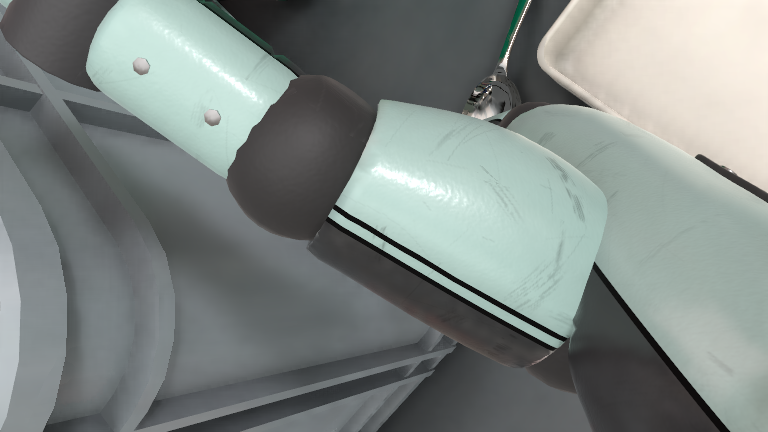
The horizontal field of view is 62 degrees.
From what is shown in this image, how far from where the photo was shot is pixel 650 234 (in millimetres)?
78

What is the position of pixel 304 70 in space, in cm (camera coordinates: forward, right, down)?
(34.8, -4.3, -7.9)

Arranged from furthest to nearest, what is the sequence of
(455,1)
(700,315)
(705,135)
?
(455,1), (705,135), (700,315)

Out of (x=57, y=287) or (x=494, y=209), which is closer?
(x=494, y=209)

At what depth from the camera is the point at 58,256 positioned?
0.363 feet

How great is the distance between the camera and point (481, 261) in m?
0.08

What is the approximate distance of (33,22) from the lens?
0.08m

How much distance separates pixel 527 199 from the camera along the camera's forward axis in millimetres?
81

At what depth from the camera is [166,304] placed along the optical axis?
130 millimetres

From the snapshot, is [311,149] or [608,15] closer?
[311,149]

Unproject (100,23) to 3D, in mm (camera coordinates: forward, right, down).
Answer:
(79, -35, -24)

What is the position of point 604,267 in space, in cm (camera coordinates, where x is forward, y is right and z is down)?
(8.0, 2.7, 0.6)

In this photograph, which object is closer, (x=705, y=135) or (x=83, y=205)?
(x=83, y=205)

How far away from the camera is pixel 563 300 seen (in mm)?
81

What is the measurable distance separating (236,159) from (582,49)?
224mm

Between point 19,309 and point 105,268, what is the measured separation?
1.01 inches

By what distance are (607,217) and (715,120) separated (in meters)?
0.19

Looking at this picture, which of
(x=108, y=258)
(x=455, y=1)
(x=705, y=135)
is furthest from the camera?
(x=455, y=1)

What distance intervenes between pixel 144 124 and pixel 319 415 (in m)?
0.12

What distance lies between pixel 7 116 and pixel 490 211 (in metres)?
0.12

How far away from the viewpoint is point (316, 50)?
34.5 centimetres

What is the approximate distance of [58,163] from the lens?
144 millimetres

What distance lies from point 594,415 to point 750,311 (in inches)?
0.84
